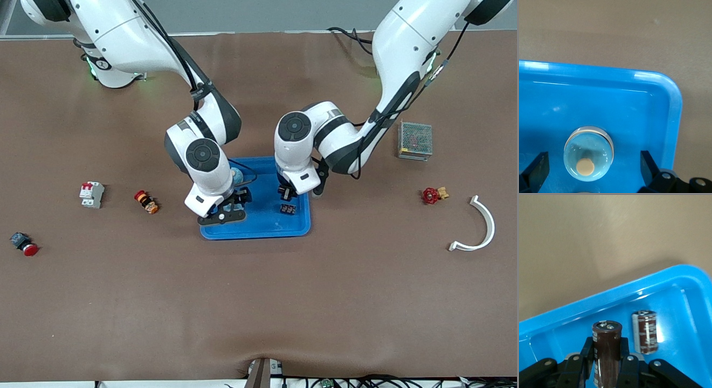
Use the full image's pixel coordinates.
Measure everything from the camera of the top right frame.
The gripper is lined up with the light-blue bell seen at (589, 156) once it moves 6 millimetres left and 8 millimetres down.
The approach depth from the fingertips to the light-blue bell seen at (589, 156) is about 7 millimetres.
